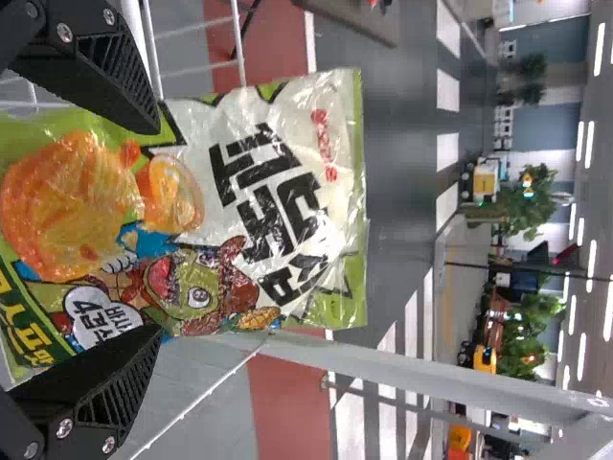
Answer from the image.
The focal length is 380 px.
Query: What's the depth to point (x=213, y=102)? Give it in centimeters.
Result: 22.0cm.
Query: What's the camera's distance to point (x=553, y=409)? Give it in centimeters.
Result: 21.0cm.
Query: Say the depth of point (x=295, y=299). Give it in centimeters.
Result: 24.4cm.
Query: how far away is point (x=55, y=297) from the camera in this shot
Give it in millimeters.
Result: 208mm.
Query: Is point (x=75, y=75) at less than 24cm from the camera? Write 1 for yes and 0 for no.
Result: 1
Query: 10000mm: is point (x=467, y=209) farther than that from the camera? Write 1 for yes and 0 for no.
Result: 0
